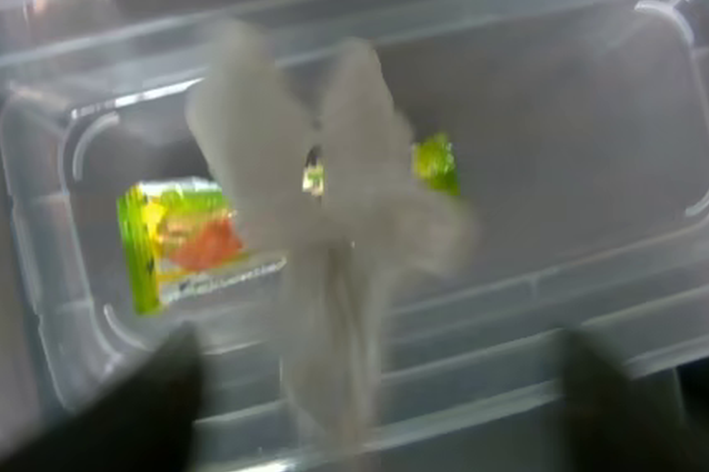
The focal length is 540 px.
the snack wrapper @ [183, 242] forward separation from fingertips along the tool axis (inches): 4
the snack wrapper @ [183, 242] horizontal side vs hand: left
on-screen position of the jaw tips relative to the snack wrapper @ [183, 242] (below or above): below
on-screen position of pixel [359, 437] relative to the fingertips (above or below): below
